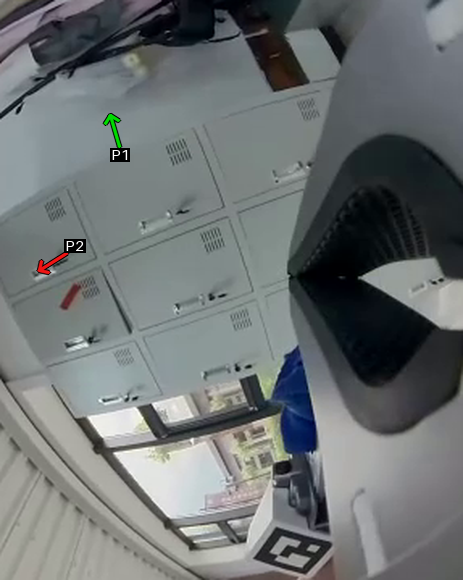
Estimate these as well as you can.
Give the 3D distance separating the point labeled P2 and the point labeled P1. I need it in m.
0.783 m
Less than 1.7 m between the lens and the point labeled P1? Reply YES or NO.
YES
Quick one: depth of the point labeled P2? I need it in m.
0.679 m
